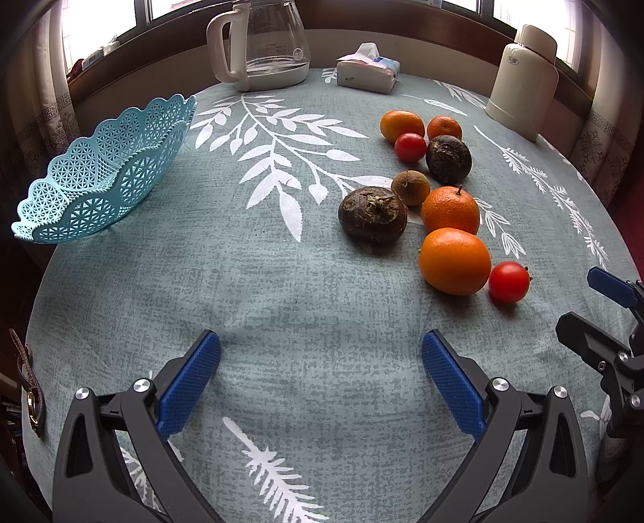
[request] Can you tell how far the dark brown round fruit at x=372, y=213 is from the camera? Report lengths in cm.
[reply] approximately 13.5 cm
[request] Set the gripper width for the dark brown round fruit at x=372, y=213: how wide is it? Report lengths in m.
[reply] approximately 0.041 m
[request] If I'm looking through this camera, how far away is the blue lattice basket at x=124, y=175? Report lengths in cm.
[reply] approximately 10.5 cm
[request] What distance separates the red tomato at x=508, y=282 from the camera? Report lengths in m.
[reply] approximately 0.109 m
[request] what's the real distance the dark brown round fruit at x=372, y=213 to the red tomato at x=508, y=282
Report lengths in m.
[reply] approximately 0.089 m
